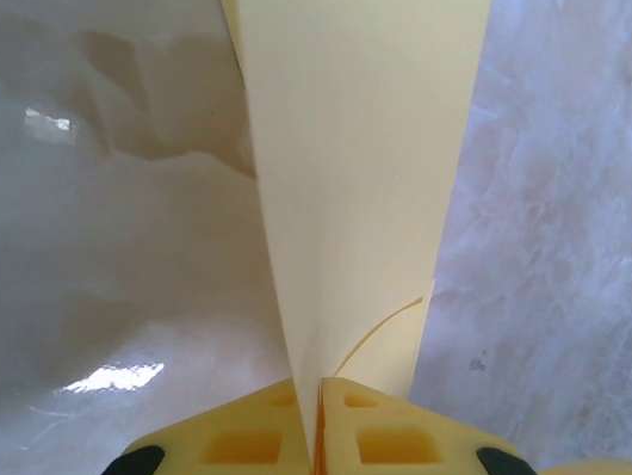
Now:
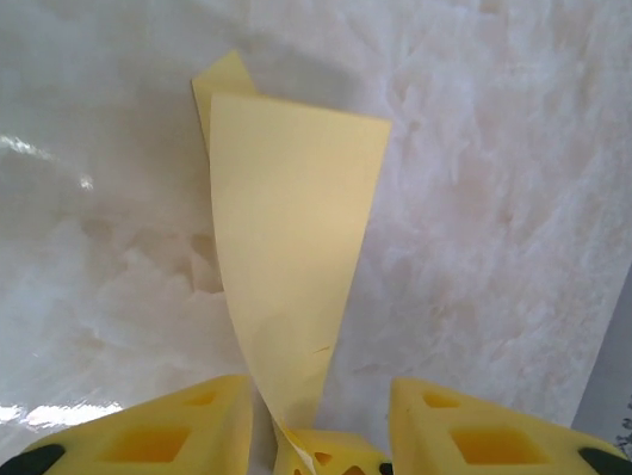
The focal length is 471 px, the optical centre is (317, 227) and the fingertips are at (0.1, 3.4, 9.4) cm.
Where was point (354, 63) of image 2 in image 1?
out of view
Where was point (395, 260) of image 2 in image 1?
[476, 127]
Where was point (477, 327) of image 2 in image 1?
[587, 238]
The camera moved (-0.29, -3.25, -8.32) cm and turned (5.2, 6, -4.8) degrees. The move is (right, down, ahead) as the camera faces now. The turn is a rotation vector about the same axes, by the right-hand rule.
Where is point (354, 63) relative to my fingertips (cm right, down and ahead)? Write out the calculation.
Match in image 1: out of view, so can't triangulate
Depth ≈ 19.2 cm
Right of the camera = (x - centre x) · depth / focal length = (354 - 317) · 19.2 / 471 = 1.5 cm
Down from the camera = (y - centre y) · depth / focal length = (63 - 227) · 19.2 / 471 = -6.7 cm
From the fingertips = (right, down, depth) - fingertips = (1.5, -6.7, 19.2) - (0.1, 3.4, 9.4) = (1.4, -10.1, 9.8) cm
Is that point where the fingertips would close? no
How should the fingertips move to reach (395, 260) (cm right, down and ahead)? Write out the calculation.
Match in image 1: (476, 127)
Lens distortion: small
Corrected for the turn = (476, 127) rotated by (-5.2, -6, 4.8) degrees = (427, 184)
Shift in y = 184 - 260 = -76 px
Pixels from centre = 184 - 227 = -43 px
Depth = (focal length · move down - pixels from centre · move ahead) / shift = (471 · (-3.25) - (-43) · (-8.32)) / (-76) = (-1530.75 - 357.76) / (-76) = -1888.51 / (-76) = 24.8 cm
Right of the camera = (x - centre x) · depth / focal length = (395 - 317) · 24.8 / 471 = 4.1 cm
Down from the camera = (y - centre y) · depth / focal length = (260 - 227) · 24.8 / 471 = 1.7 cm
From the fingertips = (right, down, depth) - fingertips = (4.1, 1.7, 24.8) - (0.1, 3.4, 9.4) = (4.0, -1.7, 15.4) cm
Is that point where the fingertips would close? no
